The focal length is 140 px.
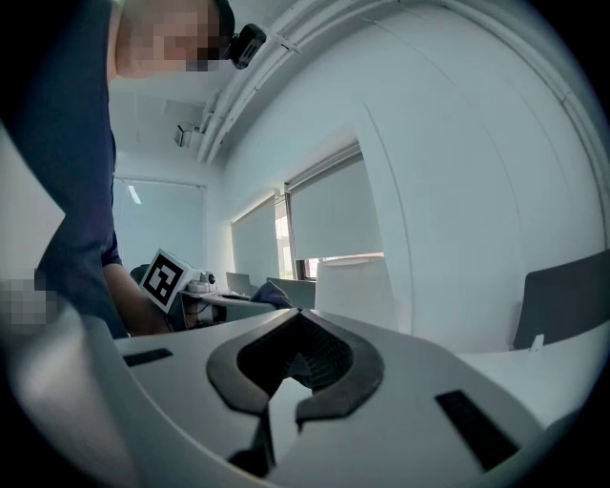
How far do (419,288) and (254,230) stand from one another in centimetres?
157.3

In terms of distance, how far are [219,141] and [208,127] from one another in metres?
0.297

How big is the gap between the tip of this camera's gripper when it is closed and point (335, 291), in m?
0.109

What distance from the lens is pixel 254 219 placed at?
1.596 m

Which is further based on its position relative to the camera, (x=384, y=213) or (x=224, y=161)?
(x=224, y=161)

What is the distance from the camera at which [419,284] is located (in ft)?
1.416

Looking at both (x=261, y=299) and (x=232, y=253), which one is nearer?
(x=261, y=299)

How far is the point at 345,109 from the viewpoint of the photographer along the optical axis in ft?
2.022

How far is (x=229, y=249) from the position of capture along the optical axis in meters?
2.134

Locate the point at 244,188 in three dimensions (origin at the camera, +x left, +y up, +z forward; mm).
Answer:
(670, 588, 1472)

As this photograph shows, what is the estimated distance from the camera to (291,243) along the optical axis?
1.228 metres

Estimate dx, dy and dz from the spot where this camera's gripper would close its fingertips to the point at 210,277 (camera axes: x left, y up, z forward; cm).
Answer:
(14.8, -0.7, 10.0)

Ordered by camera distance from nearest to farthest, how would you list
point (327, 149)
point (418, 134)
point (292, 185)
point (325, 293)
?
point (325, 293) < point (418, 134) < point (327, 149) < point (292, 185)

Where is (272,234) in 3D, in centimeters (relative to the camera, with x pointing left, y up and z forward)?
(31.2, 6.1, 134.1)

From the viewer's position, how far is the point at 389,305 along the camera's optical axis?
190 millimetres

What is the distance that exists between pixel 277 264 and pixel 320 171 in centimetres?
86.0

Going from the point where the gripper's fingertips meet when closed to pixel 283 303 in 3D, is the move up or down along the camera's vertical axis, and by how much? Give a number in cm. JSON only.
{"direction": "down", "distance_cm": 3.4}

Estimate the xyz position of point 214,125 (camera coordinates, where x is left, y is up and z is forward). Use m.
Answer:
(1.100, 1.418, 1.300)

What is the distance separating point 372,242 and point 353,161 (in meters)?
0.504

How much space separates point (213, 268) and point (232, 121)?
2028mm

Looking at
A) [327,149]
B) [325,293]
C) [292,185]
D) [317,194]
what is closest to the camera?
[325,293]

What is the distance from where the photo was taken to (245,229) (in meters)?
1.762

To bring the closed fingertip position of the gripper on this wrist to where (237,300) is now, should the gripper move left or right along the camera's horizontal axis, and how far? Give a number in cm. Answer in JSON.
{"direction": "left", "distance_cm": 8.4}

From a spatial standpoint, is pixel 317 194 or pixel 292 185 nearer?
pixel 317 194

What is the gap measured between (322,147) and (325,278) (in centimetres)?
86.9

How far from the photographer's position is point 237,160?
1682 mm

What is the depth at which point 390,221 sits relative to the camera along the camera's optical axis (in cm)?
50.4
